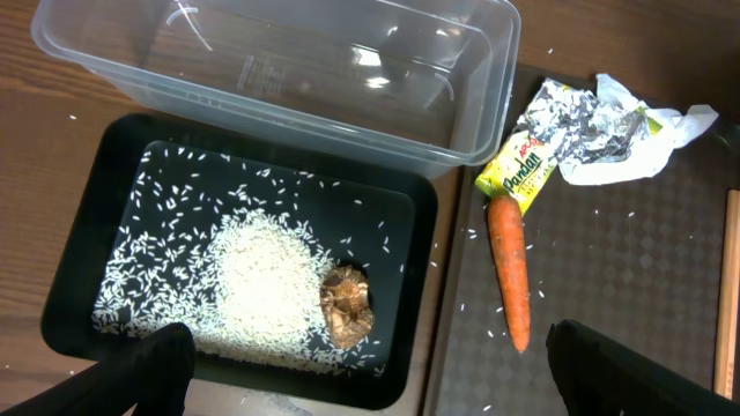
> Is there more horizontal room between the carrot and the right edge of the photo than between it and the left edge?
no
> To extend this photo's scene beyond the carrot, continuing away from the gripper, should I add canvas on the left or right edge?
right
